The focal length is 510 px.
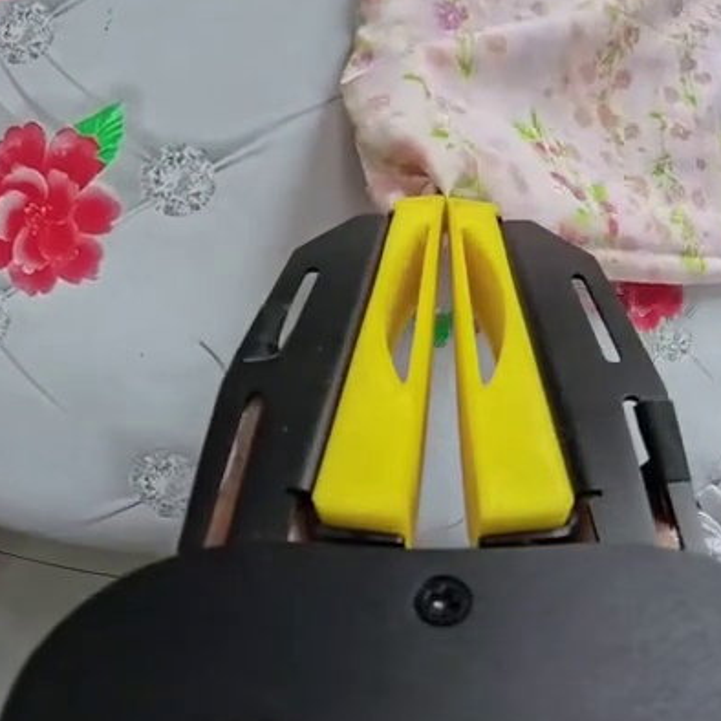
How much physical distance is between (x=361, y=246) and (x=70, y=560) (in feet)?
0.768

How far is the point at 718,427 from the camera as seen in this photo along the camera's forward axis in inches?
11.32

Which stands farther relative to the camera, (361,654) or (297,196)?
(297,196)

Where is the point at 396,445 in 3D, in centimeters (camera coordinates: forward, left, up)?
(7.6, -0.5, -1.2)

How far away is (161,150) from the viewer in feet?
0.669

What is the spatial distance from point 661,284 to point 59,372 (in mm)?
313

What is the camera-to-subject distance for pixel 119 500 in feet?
0.746

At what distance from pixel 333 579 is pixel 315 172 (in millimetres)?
191

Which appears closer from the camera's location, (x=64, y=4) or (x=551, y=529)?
(x=551, y=529)

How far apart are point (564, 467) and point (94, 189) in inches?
8.38

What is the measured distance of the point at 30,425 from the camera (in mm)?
213

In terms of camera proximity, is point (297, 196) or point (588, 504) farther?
point (297, 196)

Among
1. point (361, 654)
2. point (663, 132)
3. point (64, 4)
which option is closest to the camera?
point (361, 654)

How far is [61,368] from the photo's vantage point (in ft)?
0.692

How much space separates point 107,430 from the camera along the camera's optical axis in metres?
0.219

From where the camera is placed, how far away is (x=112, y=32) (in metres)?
0.188

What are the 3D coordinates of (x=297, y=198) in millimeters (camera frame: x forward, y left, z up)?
(218, 29, 69)

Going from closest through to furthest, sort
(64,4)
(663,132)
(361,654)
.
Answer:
(361,654), (64,4), (663,132)

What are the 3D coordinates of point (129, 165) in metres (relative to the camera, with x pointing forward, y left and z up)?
(0.203, 0.103, 0.077)

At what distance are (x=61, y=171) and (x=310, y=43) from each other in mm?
127

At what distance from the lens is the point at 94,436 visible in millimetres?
219

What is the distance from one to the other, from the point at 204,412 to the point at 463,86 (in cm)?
19.7

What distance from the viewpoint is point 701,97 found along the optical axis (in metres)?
0.252
